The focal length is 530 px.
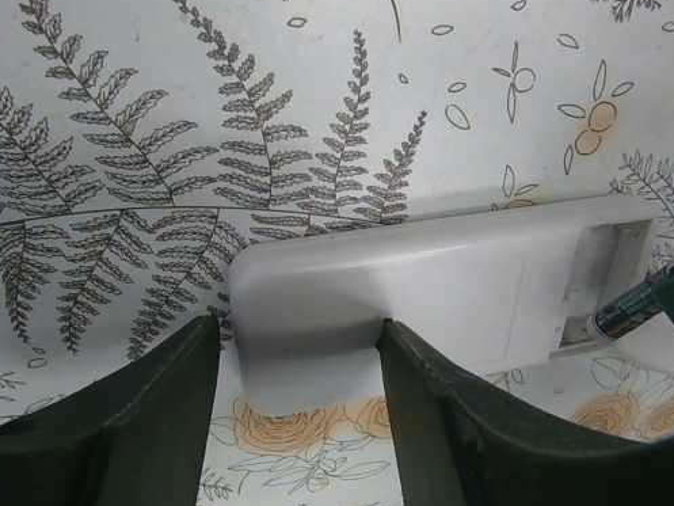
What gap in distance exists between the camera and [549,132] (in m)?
0.159

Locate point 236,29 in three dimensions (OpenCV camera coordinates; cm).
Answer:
(-2.3, -5.1, 12.0)

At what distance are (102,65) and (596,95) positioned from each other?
134mm

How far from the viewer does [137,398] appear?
8.6 cm

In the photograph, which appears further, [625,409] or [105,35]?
[625,409]

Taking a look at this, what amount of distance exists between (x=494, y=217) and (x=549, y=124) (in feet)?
0.105

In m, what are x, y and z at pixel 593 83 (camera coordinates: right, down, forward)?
(0.073, -0.048, 0.156)

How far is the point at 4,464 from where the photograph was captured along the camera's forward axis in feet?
0.143

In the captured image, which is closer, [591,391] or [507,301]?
[507,301]

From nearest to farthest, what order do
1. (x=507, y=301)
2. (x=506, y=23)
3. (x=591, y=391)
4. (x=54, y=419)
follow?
(x=54, y=419) < (x=506, y=23) < (x=507, y=301) < (x=591, y=391)

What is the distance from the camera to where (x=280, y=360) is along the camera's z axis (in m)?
0.147

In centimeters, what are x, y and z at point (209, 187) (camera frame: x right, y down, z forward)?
(-3.3, -1.7, 13.5)

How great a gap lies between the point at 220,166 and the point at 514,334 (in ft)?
0.340

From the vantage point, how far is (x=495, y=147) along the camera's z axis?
0.512 ft

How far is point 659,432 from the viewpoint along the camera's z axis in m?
0.260

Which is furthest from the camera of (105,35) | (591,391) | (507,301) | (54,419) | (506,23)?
(591,391)

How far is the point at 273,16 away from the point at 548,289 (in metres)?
0.111

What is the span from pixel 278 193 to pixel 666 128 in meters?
0.124

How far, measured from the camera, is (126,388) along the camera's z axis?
0.292 feet

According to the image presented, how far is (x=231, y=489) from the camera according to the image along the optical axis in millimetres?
189

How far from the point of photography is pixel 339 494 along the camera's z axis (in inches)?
8.24

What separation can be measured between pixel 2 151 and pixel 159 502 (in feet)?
0.278

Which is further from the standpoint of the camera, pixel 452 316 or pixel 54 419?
pixel 452 316
